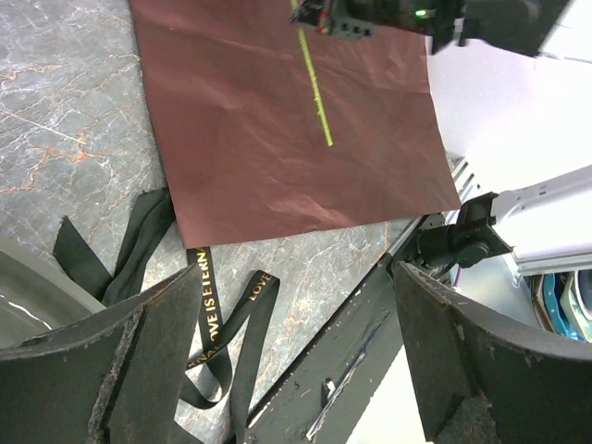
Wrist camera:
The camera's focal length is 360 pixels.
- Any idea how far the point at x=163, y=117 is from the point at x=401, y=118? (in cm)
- 44.8 centimeters
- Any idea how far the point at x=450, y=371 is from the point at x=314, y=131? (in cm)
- 46.4 centimeters
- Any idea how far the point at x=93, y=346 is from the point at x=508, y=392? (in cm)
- 8.0 centimeters
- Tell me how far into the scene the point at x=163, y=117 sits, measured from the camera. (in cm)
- 37.9 centimeters
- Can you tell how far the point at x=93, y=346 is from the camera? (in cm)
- 7.1 centimeters
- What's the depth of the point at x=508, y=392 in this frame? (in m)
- 0.066 meters
